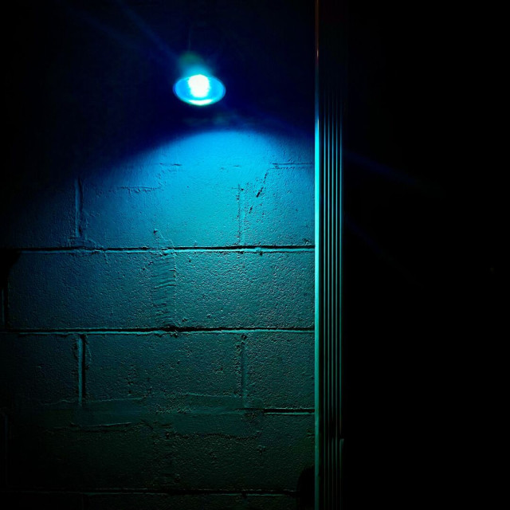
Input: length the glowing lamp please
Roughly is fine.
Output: About 120 millimeters
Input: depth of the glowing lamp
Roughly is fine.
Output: About 943 millimeters
